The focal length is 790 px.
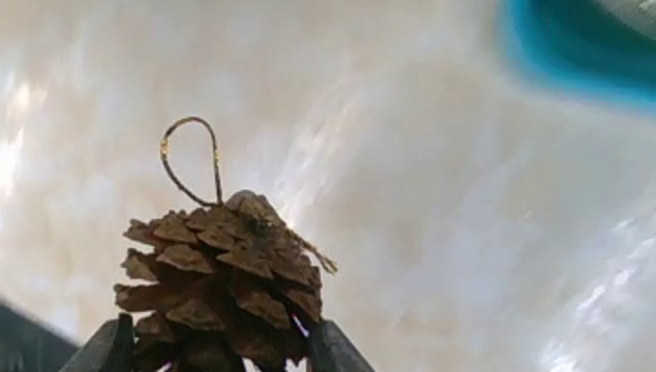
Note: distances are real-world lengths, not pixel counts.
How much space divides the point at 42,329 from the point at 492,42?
19.6 centimetres

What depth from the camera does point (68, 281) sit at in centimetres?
29.4

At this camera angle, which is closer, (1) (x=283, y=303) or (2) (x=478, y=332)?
(1) (x=283, y=303)

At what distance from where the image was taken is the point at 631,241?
0.868 feet

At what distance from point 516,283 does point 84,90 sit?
16.8 cm

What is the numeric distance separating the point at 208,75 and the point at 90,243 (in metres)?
0.08

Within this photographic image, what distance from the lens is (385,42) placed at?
27.1cm

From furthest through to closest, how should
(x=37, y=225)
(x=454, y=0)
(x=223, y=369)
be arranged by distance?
(x=37, y=225)
(x=454, y=0)
(x=223, y=369)

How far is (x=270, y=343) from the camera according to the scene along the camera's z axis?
0.14m

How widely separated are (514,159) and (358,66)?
6.0cm

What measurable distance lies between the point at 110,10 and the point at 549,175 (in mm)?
163

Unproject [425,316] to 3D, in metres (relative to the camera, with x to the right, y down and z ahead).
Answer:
(0.033, 0.045, 0.276)

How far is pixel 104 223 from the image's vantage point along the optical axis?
29.0 centimetres

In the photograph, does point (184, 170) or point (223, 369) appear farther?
point (184, 170)

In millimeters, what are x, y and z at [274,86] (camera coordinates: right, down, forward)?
(-19, -34, 277)

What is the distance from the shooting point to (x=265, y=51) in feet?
0.91

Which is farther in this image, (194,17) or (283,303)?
(194,17)

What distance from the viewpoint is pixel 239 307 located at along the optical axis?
13.8cm

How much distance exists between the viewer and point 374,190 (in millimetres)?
275

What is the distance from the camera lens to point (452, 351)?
275 millimetres

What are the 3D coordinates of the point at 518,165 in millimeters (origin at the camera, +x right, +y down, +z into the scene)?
(62, -7, 268)

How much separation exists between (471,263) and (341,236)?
45 millimetres

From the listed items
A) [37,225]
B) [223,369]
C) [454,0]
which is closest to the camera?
[223,369]
